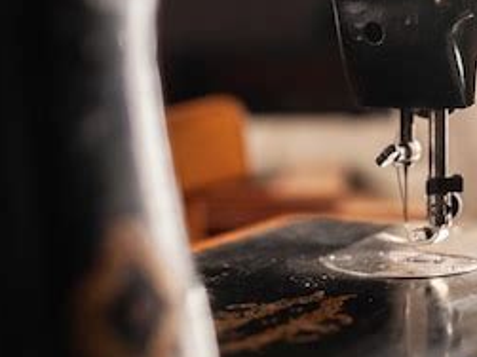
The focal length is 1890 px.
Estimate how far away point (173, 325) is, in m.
0.53
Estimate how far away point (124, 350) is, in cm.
51.3
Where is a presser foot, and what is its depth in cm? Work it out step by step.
Position in the image: (436, 179)
Opposite edges: (413, 111), (439, 242)
Size in the image = sqrt((439 - 413)**2 + (242 - 111)**2) = 134 px
Real size ~ 5.2 cm
Distance = focal length * real size / size in the image = 1890 * 5.2 / 134 = 73.3 cm
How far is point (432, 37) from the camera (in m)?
0.72
